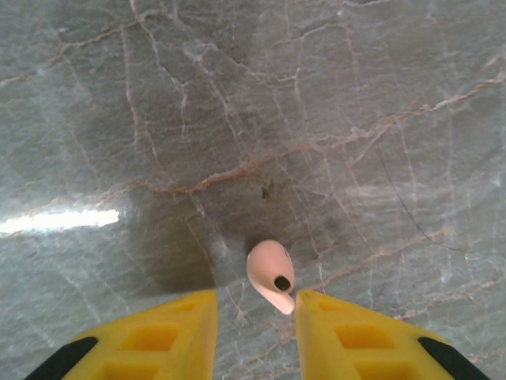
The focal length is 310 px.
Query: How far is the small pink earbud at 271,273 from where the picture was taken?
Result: 9.2cm.
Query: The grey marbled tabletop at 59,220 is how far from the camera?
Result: Roughly 8.1cm.
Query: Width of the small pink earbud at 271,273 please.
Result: Close to 1.5cm.
